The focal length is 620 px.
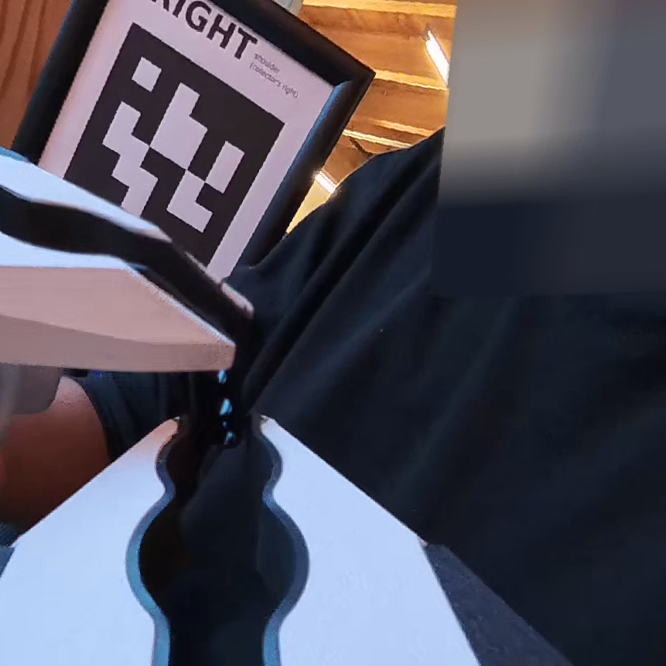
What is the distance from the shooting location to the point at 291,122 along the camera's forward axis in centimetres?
60.5

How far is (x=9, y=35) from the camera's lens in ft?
2.266

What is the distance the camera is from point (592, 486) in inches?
10.08

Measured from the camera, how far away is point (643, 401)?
0.269m

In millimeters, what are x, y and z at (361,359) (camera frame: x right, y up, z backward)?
(12, -17, -337)

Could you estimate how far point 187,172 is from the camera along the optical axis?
1.955 ft

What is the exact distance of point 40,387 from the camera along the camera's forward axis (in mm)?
151

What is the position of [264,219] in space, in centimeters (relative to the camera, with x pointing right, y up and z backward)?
(-6.9, 9.5, -60.7)

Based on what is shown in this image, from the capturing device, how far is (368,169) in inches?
17.59

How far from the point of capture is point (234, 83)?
596mm

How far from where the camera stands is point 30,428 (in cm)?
32.2
